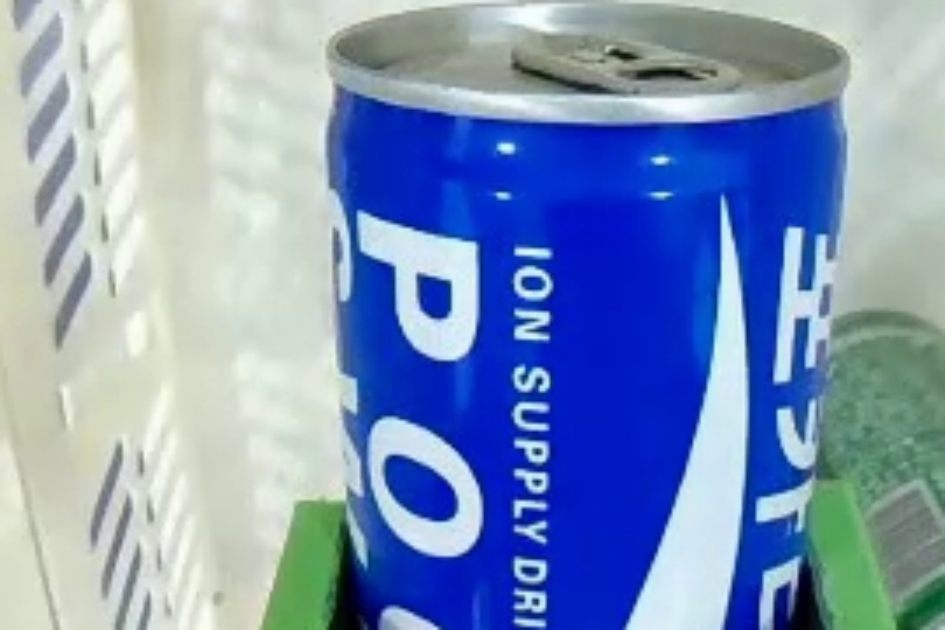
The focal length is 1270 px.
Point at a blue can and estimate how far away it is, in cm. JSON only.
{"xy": [586, 190], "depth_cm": 10.3}
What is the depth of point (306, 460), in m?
0.290
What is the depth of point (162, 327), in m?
0.271
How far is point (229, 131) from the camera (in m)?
0.271
